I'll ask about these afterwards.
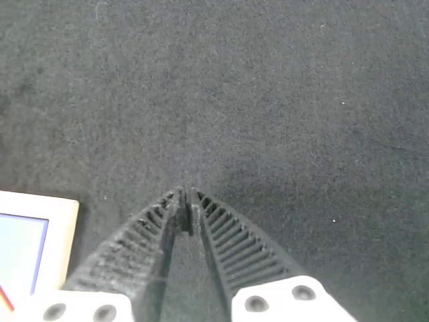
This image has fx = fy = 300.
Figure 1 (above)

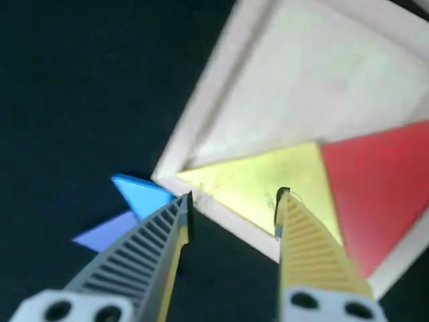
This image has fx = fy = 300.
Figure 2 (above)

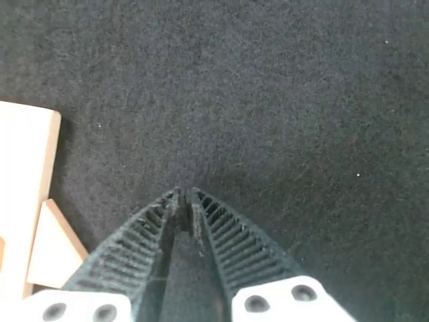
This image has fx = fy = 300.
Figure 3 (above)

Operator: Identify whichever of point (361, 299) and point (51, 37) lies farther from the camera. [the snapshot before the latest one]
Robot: Point (51, 37).
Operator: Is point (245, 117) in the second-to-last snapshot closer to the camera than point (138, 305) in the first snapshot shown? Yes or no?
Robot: No.
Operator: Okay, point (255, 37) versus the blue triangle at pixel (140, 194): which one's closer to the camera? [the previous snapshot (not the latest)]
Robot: Point (255, 37).
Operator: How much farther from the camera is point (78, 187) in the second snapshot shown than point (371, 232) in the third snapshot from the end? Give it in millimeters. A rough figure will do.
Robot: 30 mm.
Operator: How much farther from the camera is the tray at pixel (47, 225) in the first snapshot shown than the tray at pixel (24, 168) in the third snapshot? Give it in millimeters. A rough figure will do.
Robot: 23 mm.
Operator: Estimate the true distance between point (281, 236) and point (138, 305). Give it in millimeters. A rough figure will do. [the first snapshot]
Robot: 96 mm.
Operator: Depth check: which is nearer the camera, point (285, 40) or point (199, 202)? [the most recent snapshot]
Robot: Point (199, 202).
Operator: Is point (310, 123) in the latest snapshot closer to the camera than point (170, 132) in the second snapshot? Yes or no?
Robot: Yes.
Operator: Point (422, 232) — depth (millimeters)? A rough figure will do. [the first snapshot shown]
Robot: 155 mm.
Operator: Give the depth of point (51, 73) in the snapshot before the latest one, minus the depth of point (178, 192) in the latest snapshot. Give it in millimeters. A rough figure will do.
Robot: 50 mm.
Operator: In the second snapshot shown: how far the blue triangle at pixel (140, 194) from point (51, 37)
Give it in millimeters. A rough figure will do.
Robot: 99 mm.
